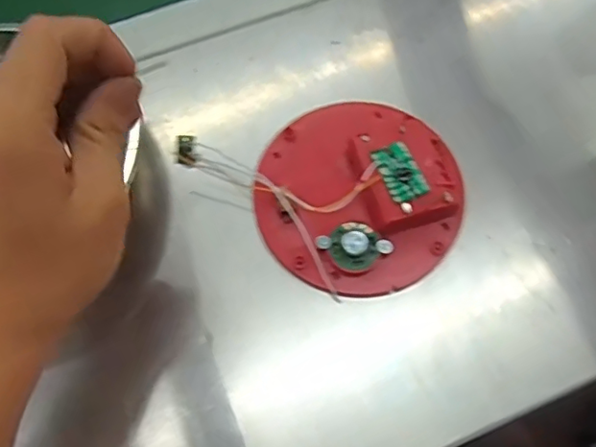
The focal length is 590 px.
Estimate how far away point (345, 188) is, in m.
0.326
